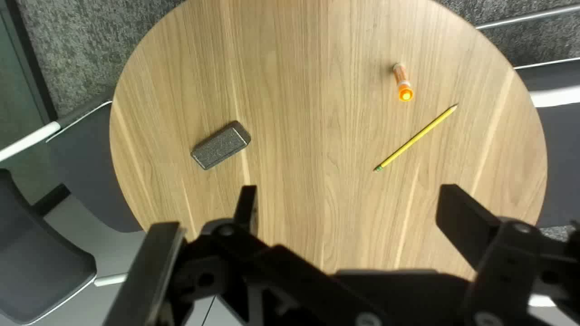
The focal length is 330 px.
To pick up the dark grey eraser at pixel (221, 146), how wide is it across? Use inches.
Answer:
around 2.3 in
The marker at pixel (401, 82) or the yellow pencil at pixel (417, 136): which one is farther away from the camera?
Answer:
the yellow pencil
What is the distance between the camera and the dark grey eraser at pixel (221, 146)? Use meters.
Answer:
around 0.663 m
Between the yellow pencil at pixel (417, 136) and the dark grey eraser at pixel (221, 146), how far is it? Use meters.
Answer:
around 0.371 m
